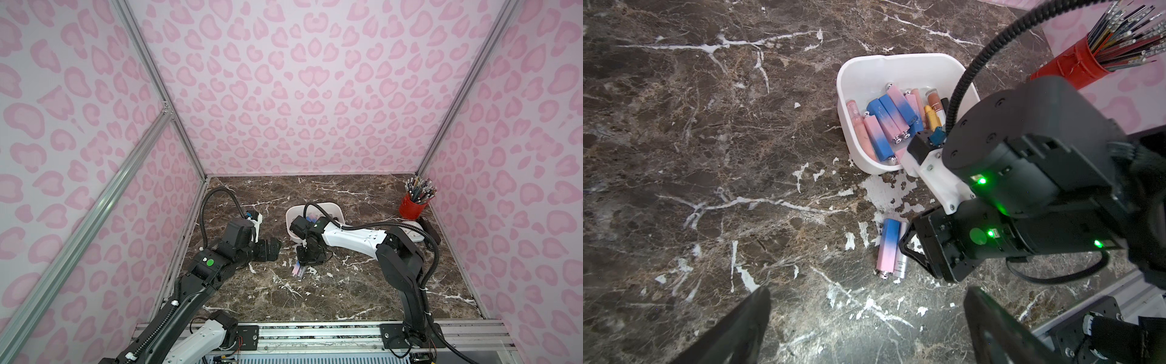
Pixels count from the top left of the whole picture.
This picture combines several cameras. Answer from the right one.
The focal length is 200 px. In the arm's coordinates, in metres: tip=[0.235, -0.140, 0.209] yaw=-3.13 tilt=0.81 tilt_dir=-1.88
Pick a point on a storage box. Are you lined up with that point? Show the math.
Storage box: at (899, 60)
Going straight down, the gripper lands at: (821, 263)
Gap right in the picture ≈ 0.096 m
Gap up in the picture ≈ 0.287 m
Picture right, in the arm's axes = (cos(yaw), sin(yaw)) = (cos(-3.13), sin(-3.13)) = (-1.000, -0.012)
Picture up, in the arm's axes = (-sin(yaw), cos(yaw)) = (0.012, -1.000)
Move = gap right × picture right + gap up × picture up = 0.096 × (-1.000, -0.012) + 0.287 × (0.012, -1.000) = (-0.093, -0.288) m
New position = tip + move = (0.235, -0.140) + (-0.093, -0.288) = (0.142, -0.428) m
Distance to move = √((-0.093)² + (-0.288)²) = 0.303 m
Lined up (within 0.02 m)? 0.303 ≥ 0.02, so no
